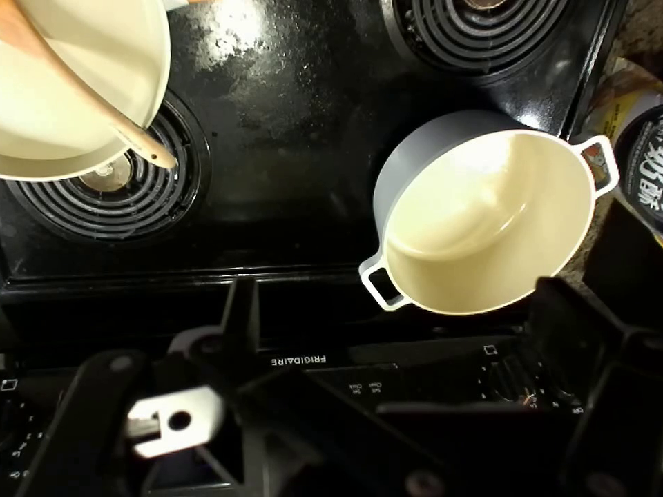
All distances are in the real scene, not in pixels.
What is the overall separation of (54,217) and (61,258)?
6.8 centimetres

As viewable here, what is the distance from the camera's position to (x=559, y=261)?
2.099 ft

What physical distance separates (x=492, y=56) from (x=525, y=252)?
0.254 meters

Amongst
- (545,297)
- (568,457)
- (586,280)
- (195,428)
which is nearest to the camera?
(568,457)

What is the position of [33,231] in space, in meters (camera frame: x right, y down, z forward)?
(-0.366, -0.021, 0.603)

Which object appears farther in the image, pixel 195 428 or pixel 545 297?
pixel 545 297

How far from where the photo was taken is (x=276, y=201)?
2.133 feet

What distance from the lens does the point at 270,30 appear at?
0.535m

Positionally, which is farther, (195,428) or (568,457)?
(195,428)

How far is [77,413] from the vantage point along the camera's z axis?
9.1cm

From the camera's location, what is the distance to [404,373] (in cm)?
59.4

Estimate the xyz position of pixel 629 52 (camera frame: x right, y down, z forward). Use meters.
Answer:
(0.379, -0.250, 0.670)

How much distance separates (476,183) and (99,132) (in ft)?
1.549

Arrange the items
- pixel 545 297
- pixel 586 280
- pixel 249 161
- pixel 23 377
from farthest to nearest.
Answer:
pixel 586 280 → pixel 249 161 → pixel 23 377 → pixel 545 297

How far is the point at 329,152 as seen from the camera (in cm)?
62.8

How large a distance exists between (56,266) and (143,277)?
0.353ft

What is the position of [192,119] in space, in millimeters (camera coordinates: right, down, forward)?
(-158, -146, 567)

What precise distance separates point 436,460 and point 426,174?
61.4 cm

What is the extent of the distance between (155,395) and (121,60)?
19.05 inches

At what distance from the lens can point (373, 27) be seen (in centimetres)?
55.4

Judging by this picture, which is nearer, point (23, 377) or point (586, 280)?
point (23, 377)

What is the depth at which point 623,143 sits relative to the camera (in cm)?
64.9

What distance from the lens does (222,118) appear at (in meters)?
0.577
